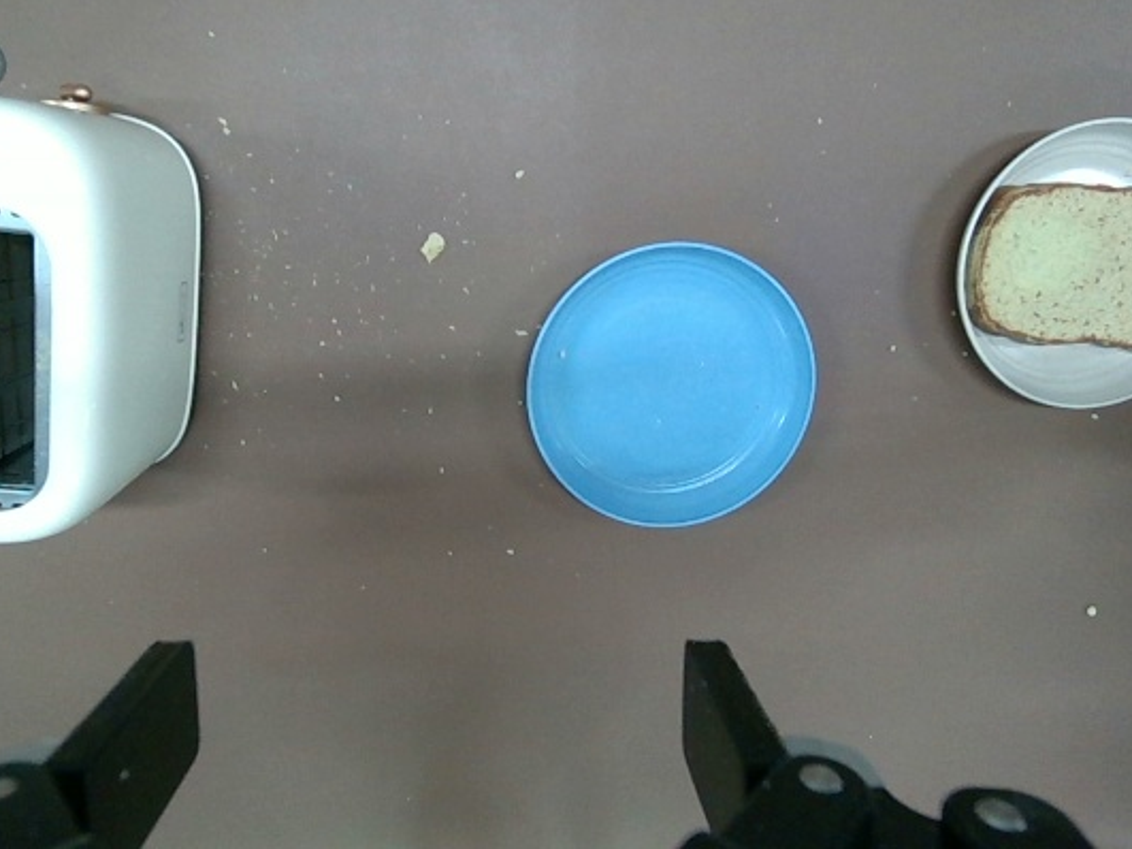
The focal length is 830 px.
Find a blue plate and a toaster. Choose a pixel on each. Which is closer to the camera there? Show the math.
Blue plate: pixel (670, 380), depth ~ 57.8 cm
Toaster: pixel (58, 203), depth ~ 38.7 cm
Compare the depths: 38.7 < 57.8
Closer to the camera: toaster
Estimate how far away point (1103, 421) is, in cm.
60.6
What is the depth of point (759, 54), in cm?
54.7
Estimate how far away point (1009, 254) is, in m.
0.56
